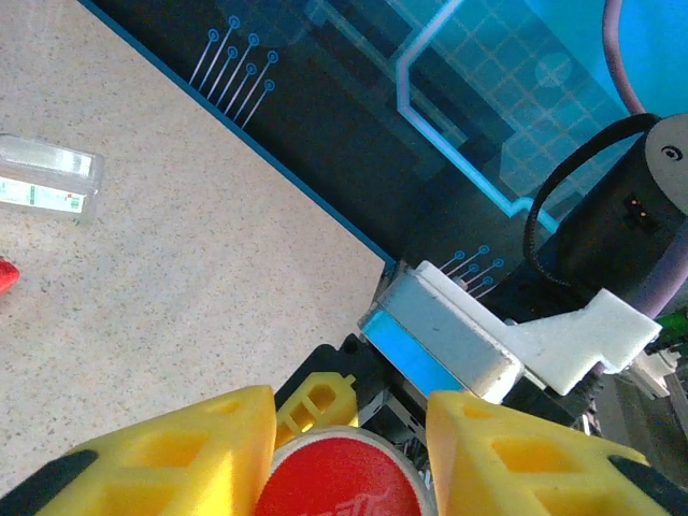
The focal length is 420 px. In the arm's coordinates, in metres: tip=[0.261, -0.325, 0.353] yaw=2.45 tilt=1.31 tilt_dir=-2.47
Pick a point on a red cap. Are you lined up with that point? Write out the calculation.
Red cap: at (335, 475)
Where the gripper would land if lowered straight down: below the picture
Gap right in the picture ≈ -0.001 m
Gap up in the picture ≈ -0.013 m, after correcting for the viewing angle (in raw pixels, the point is above the landing spot)
Picture right, in the arm's axes = (cos(yaw), sin(yaw)) = (cos(2.45), sin(2.45)) = (-0.770, 0.638)
Picture up, in the arm's axes = (-sin(yaw), cos(yaw)) = (-0.638, -0.770)
Move = gap right × picture right + gap up × picture up = -0.001 × (-0.770, 0.638) + (-0.013) × (-0.638, -0.770) = (0.009, 0.009) m
Target = tip + move = (0.261, -0.325) + (0.009, 0.009) = (0.270, -0.316) m
Distance to move = √(0.009² + 0.009²) = 0.013 m
Lined up (within 0.02 m)? 0.013 < 0.02, so yes
